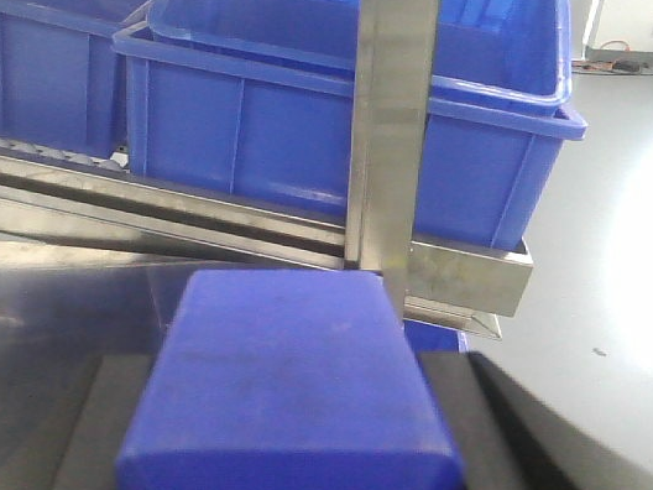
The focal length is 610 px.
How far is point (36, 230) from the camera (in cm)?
66.5
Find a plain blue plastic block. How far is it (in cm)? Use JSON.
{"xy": [288, 427], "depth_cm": 7.8}
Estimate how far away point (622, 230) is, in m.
2.296
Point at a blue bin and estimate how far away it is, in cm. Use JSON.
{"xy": [0, 41], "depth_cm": 69.0}
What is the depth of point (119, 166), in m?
0.721
